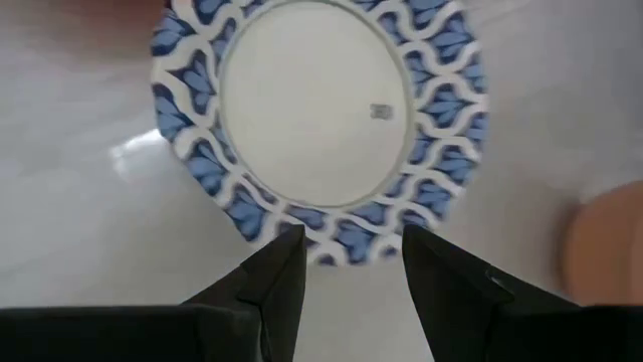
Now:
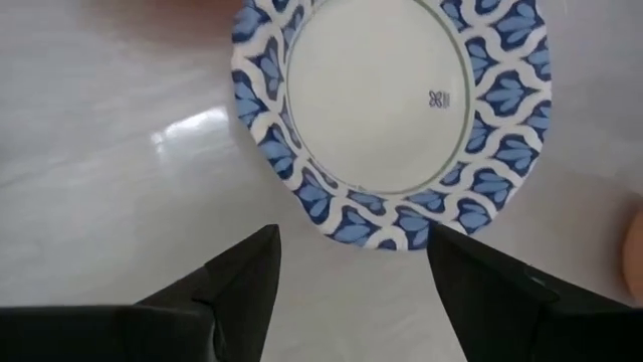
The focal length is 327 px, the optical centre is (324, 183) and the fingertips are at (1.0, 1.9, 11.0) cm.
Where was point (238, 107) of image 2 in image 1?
[159, 122]
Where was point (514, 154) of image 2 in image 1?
[453, 164]
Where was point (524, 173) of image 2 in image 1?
[463, 183]
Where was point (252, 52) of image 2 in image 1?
[173, 66]
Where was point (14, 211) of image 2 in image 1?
out of view
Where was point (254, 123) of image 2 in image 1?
[177, 138]
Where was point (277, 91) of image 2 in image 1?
[207, 105]
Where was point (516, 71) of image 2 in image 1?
[452, 84]
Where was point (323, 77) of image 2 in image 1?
[259, 91]
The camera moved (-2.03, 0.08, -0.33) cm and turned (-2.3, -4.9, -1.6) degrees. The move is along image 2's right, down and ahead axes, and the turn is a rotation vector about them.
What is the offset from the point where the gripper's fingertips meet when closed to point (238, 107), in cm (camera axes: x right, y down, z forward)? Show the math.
Match in image 1: (159, 122)
Lens distortion: small
With the camera's turn undone = (159, 122) rotated by (2.3, 4.9, 1.6) degrees = (193, 107)
Parallax in x = 193 - 238 = -45 px
Pixels from centre = 193 - 324 = -131 px
Depth = (focal length * move right - pixels from centre * move ahead) / parallax = (327 * (-2.03) - (-131) * (-0.33)) / (-45) = (-663.81 - 43.23) / (-45) = -707.04 / (-45) = 15.7 cm
Right of the camera = (x - centre x) * depth / focal length = (238 - 324) * 15.7 / 327 = -4.1 cm
Down from the camera = (y - centre y) * depth / focal length = (107 - 183) * 15.7 / 327 = -3.6 cm
Offset = (right, down, depth) - fingertips = (-4.1, -3.6, 15.7) - (1.0, 1.9, 11.0) = (-5.1, -5.5, 4.7) cm
Between the fingers? no
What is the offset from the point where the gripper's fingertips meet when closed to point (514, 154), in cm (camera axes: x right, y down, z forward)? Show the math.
Match in image 1: (453, 164)
Lens distortion: small, but the shift is too small to rely on once the turn is undone
Depth by eye ~ 21.7 cm
Right of the camera ~ 12.8 cm
Down from the camera ~ -2.0 cm
Offset = (right, down, depth) - fingertips = (12.8, -2.0, 21.7) - (1.0, 1.9, 11.0) = (11.8, -3.9, 10.7) cm
Between the fingers? no
